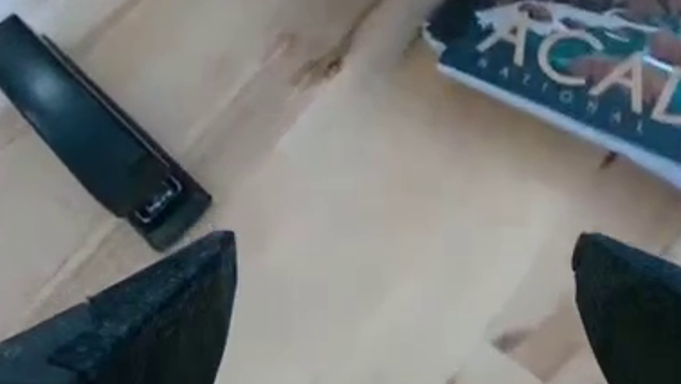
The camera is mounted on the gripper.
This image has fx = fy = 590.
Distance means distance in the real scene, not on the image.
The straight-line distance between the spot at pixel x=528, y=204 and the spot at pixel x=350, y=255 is 3.3 inches.
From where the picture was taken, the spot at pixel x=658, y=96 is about 9.3 inches away.
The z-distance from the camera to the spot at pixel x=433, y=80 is 11.7 inches.
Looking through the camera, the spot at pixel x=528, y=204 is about 10.6 inches away.
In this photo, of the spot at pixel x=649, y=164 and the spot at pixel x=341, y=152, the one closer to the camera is the spot at pixel x=649, y=164.
